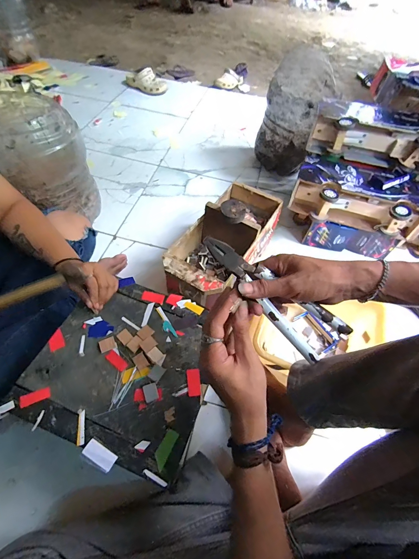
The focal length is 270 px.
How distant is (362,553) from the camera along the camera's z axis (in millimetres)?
334

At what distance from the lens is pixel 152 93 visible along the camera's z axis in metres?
1.369

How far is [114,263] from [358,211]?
700 mm

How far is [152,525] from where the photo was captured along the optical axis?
0.411 meters

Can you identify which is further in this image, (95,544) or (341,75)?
(341,75)

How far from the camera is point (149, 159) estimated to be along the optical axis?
109.5 centimetres

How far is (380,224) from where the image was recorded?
0.776 metres

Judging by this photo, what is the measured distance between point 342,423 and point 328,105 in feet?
2.696

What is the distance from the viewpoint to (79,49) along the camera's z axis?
198.9cm

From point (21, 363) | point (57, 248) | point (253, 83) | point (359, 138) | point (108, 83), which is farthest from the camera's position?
point (253, 83)

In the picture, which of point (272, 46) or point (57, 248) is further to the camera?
point (272, 46)

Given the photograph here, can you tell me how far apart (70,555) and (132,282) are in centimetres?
40.5

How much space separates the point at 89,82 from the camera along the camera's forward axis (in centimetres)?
139.7

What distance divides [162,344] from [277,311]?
21.8 cm

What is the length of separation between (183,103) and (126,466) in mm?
1507

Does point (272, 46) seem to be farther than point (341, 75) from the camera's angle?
Yes

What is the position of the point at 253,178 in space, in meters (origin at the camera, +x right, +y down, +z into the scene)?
(0.172, -0.399, 1.076)

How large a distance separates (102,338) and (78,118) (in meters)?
1.148

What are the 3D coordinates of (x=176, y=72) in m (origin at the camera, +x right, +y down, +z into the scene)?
(-0.209, -1.306, 1.719)

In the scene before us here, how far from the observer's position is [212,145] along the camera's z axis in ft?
3.836

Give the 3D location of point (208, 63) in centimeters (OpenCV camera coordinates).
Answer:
(-0.8, -149.8, 189.3)

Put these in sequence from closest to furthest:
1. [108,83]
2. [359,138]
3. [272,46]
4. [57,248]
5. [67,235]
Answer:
1. [57,248]
2. [67,235]
3. [359,138]
4. [108,83]
5. [272,46]

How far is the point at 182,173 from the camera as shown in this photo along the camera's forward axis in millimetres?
1075
